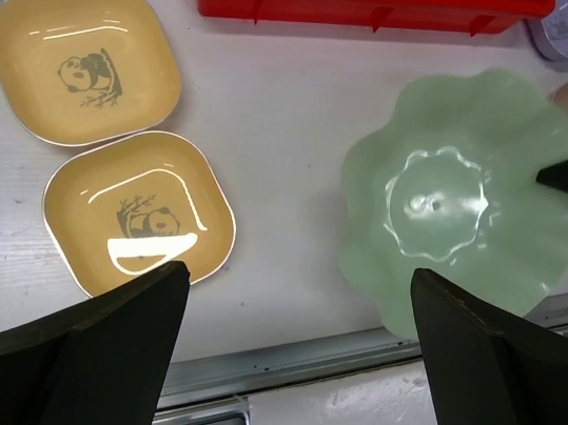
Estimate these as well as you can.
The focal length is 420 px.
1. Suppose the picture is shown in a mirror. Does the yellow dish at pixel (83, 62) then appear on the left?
no
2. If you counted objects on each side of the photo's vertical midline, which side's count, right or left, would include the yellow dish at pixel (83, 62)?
left
